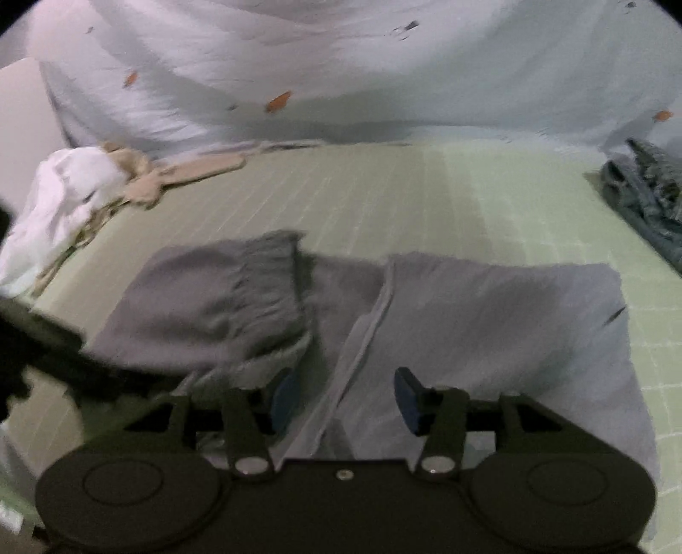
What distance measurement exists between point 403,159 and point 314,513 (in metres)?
0.494

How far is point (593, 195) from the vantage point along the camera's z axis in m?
0.378

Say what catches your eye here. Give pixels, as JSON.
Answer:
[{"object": "dark patterned garment", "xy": [648, 191]}]

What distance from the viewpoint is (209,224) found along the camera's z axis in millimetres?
367

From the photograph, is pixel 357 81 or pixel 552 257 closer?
pixel 552 257

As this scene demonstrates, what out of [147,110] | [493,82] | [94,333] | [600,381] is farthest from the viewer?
[147,110]

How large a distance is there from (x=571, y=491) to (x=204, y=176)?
23.70 inches

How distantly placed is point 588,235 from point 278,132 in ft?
1.954

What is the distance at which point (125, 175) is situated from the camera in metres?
0.507

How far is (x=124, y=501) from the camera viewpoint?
3.6 cm

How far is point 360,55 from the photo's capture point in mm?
444

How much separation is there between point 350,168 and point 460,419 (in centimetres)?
43.2

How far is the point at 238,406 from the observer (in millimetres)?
78

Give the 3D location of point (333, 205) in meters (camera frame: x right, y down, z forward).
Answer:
(-0.017, -0.108, 0.370)

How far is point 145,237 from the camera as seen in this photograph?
0.368 m

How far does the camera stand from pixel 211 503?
41 mm

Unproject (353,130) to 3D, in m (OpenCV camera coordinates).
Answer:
(0.010, -0.324, 0.567)

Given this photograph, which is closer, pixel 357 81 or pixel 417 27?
pixel 417 27
